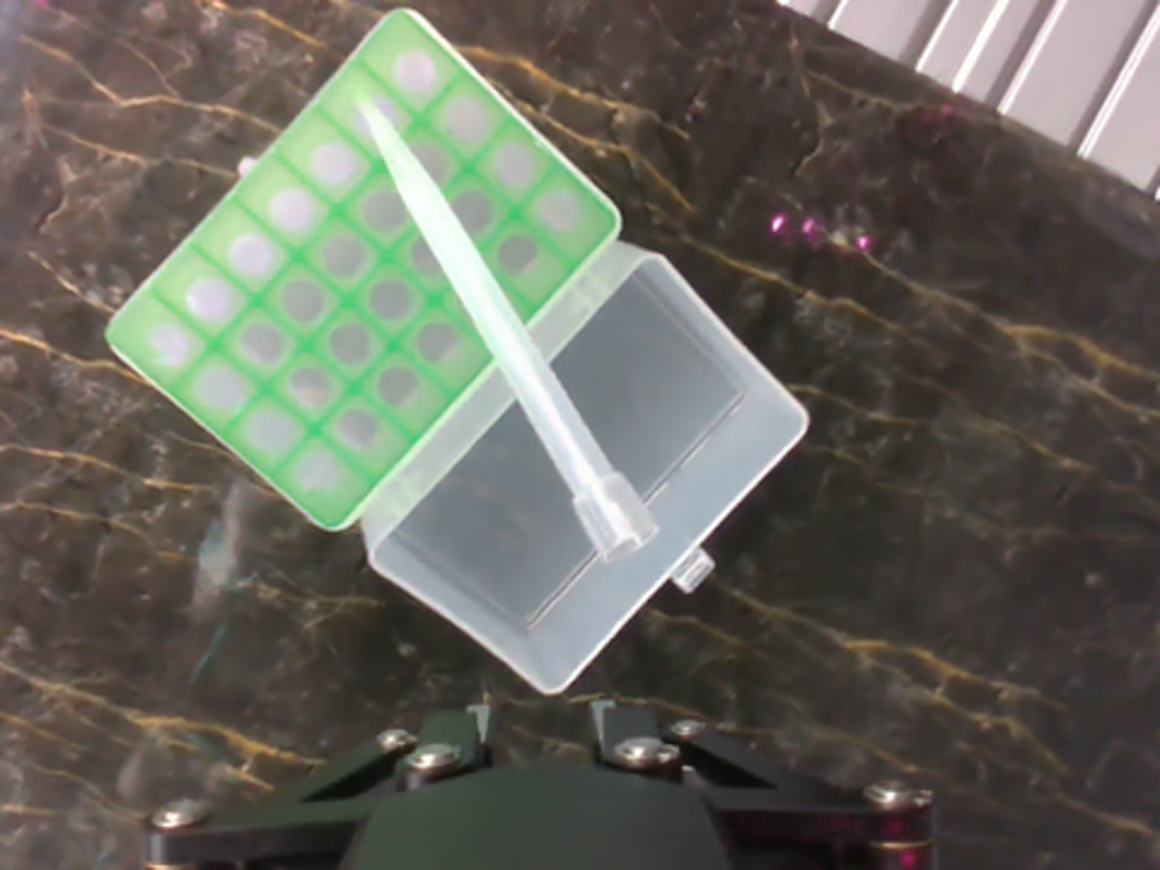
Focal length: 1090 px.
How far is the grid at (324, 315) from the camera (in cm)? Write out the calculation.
True size: about 12.3 cm
Edge pixels: (216, 434), (514, 110)
Apparent size = sqrt((514 - 216)^2 + (434 - 110)^2) = 440 px
Depth = focal length * true size / apparent size = 1090 * 12.3 / 440 = 30.5 cm
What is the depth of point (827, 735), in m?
0.471
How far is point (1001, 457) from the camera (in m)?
0.464
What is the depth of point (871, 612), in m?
0.467
